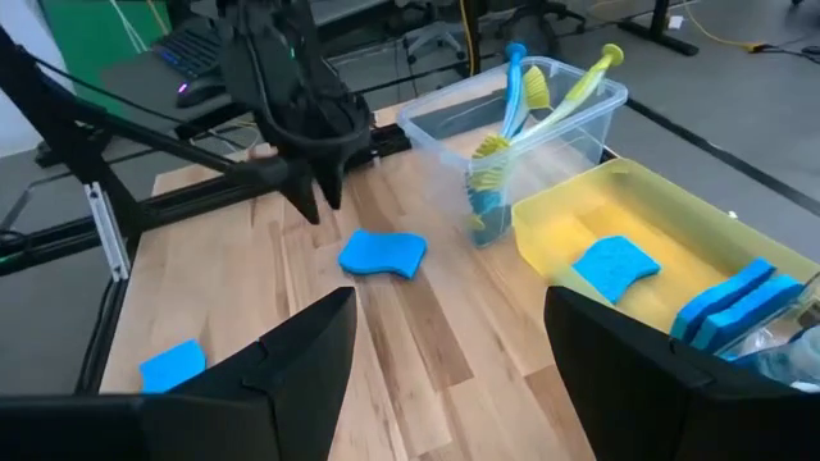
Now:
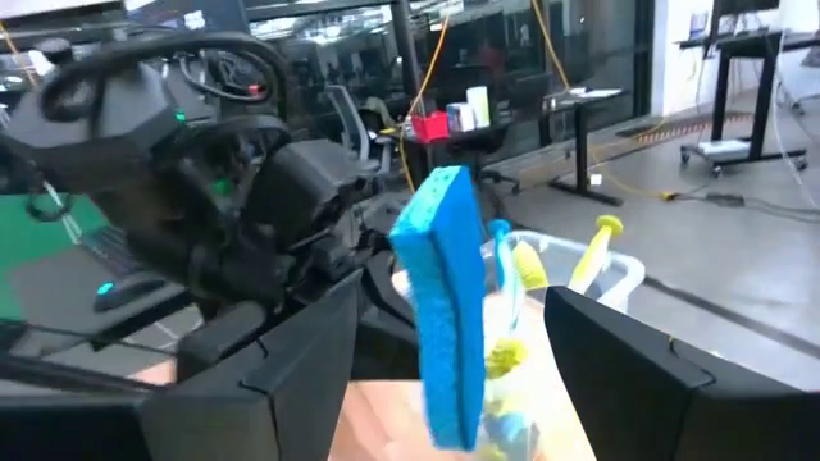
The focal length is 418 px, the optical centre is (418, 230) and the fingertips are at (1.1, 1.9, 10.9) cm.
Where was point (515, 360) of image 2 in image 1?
[495, 150]
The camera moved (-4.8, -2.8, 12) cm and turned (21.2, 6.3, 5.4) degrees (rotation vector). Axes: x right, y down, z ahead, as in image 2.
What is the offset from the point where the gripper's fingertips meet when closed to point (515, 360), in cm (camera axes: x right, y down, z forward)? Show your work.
Match in image 1: (495, 150)
Lens distortion: small
Corrected for the turn = (495, 150) rotated by (-21.2, -6.3, -5.4) degrees = (447, 302)
Disparity in x = 447 - 515 = -68 px
Pixels from centre = 447 - 418 = 29 px
Depth = (focal length * move right - pixels from centre * move ahead) / disparity = (418 * (-4.8) - 29 * 12) / (-68) = (-2006.4 - 348) / (-68) = -2354.4 / (-68) = 34.6 cm
Right of the camera = (x - centre x) * depth / focal length = (515 - 418) * 34.6 / 418 = 8.0 cm
Down from the camera = (y - centre y) * depth / focal length = (360 - 230) * 34.6 / 418 = 10.8 cm
Offset = (right, down, depth) - fingertips = (8.0, 10.8, 34.6) - (1.1, 1.9, 10.9) = (6.9, 8.9, 23.7) cm
Between the fingers? no
